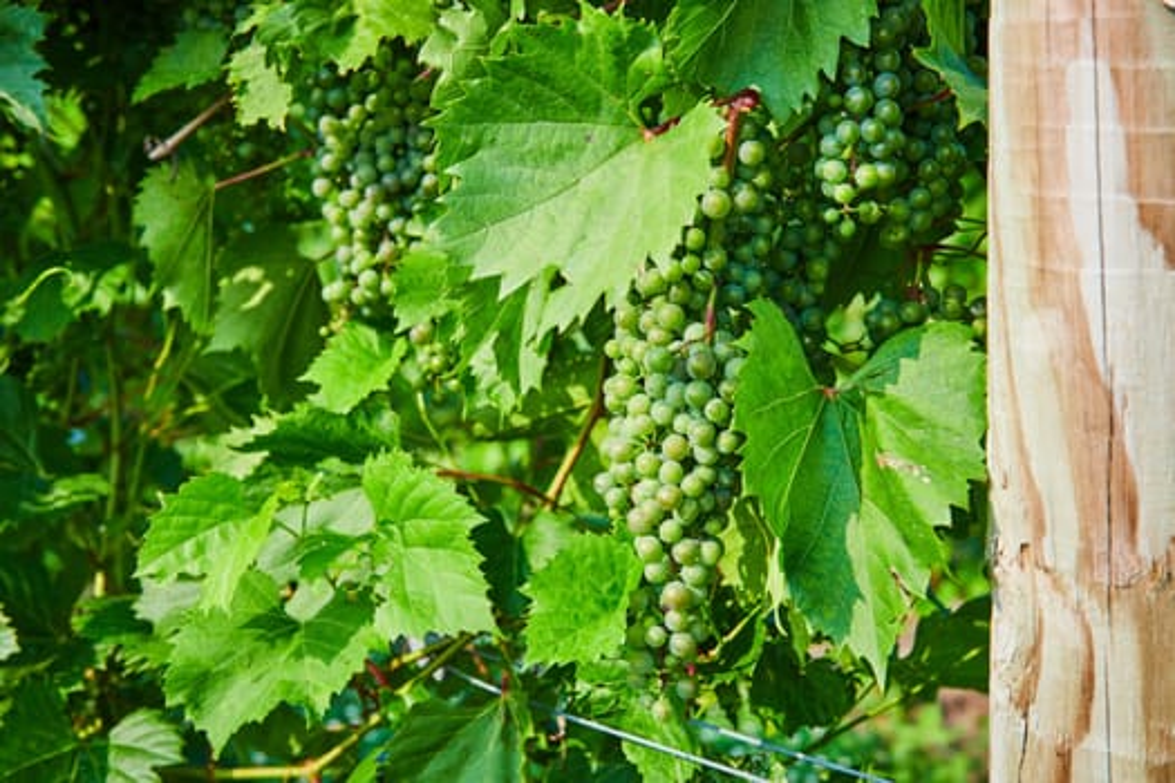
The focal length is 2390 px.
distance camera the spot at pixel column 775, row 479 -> 86.1cm.
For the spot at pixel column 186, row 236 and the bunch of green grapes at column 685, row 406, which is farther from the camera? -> The spot at pixel column 186, row 236.
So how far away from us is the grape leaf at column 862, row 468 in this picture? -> 87.3cm.
